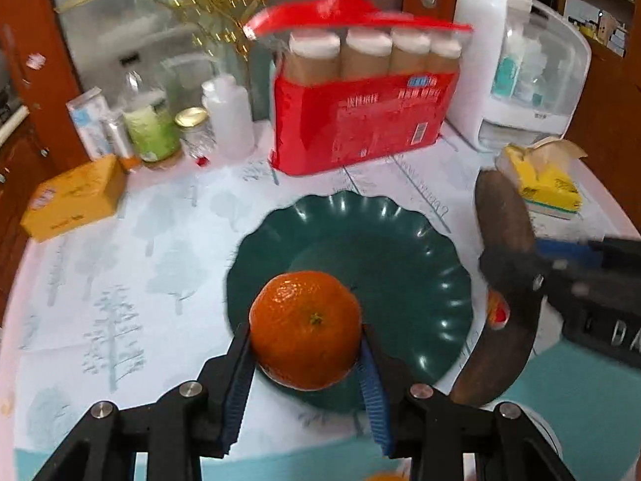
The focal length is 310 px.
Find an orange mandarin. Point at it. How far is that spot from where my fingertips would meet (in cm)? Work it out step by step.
Where the fingertips would meet: at (300, 335), depth: about 13.1 cm
Orange mandarin: at (306, 329), depth: about 10.0 cm
Forward = object depth - fingertip depth = 10.0 - 13.1 = -3.1 cm
Right of the fingertips: about 0.2 cm
Down from the fingertips: about -1.0 cm
Straight-line distance = sqrt(forward^2 + right^2 + down^2) = sqrt((-3.1)^2 + 0.2^2 + (-1.0)^2) = 3.3 cm
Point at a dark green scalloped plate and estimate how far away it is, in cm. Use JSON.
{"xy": [407, 267], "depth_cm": 31.1}
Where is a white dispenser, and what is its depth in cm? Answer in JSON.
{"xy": [521, 79], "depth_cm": 36.6}
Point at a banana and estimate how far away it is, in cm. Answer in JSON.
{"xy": [514, 337], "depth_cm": 12.6}
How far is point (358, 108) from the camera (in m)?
0.33
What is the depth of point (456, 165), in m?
0.43
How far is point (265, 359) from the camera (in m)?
0.10
